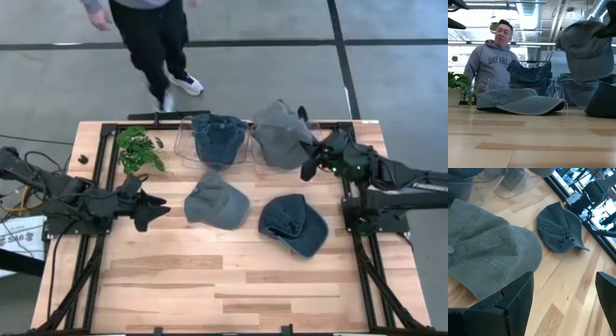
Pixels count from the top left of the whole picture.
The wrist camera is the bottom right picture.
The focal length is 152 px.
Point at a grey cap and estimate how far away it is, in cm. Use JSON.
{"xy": [485, 256], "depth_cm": 27.6}
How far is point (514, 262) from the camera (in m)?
0.295
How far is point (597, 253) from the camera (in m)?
0.670
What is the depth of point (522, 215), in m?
0.471
